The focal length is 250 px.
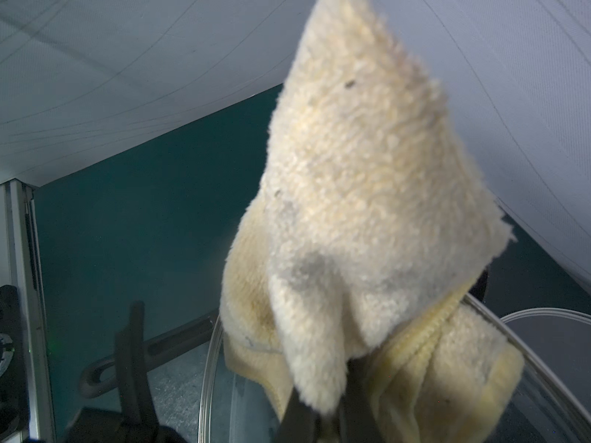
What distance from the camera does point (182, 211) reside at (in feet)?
1.583

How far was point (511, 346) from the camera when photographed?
0.081 meters

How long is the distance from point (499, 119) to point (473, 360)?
0.440m

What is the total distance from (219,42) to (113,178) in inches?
13.15

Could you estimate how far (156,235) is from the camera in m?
0.467

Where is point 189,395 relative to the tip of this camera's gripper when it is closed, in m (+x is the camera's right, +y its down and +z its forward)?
(-0.151, 0.168, 0.257)

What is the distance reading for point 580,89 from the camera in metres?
0.271

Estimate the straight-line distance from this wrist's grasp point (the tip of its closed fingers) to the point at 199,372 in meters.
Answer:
0.336

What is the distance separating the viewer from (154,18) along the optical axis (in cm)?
45.3

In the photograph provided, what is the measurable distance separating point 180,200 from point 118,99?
0.747 ft

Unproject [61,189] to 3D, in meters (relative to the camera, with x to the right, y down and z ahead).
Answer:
(-0.455, -0.058, 0.536)

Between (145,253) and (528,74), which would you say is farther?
(145,253)

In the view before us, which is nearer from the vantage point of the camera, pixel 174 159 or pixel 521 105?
pixel 521 105

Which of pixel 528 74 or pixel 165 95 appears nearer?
pixel 528 74

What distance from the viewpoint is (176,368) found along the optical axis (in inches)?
14.50

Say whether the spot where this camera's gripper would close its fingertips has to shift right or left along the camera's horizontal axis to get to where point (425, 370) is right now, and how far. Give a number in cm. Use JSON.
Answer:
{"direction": "right", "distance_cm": 3.6}

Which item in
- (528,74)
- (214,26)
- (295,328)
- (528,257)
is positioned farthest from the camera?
(214,26)

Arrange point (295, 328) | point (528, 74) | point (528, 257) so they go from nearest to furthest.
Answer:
1. point (295, 328)
2. point (528, 74)
3. point (528, 257)

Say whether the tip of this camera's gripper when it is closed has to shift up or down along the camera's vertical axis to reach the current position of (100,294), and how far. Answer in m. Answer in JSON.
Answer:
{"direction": "down", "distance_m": 0.061}

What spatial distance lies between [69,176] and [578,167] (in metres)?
0.876

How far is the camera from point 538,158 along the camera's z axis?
34.2 centimetres

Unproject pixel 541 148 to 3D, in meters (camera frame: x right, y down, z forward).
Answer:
(0.368, -0.102, 0.334)

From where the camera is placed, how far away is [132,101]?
21.06 inches

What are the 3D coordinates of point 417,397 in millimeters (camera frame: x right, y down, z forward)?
(43, 58, 85)

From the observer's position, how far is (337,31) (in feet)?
0.173

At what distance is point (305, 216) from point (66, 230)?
0.603 meters

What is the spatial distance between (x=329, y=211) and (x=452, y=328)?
65 millimetres
